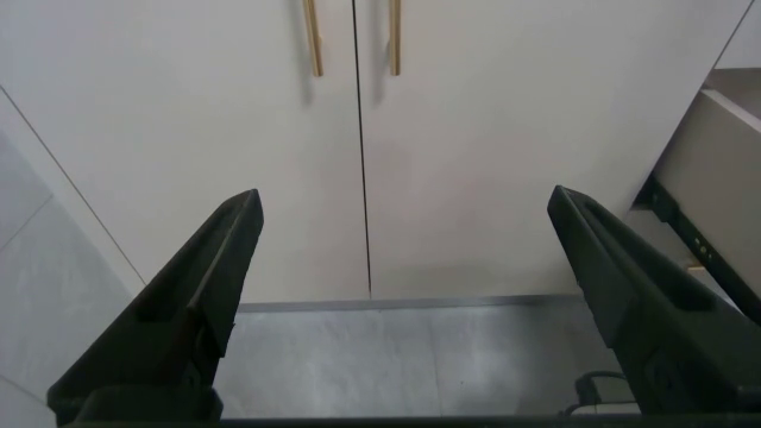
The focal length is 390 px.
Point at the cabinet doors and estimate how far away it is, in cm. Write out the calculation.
Pixel: (356, 142)
Edge pixels: (52, 152), (360, 152)
Span in pixels = 360 − 52 = 308 px
Physical span ≈ 35.9 cm
Distance from the camera = focal length × physical span ÷ span in pixels = 390 × 35.9 ÷ 308 = 45.5 cm
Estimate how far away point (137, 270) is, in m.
0.593
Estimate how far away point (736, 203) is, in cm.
44.5
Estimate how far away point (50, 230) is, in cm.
48.2
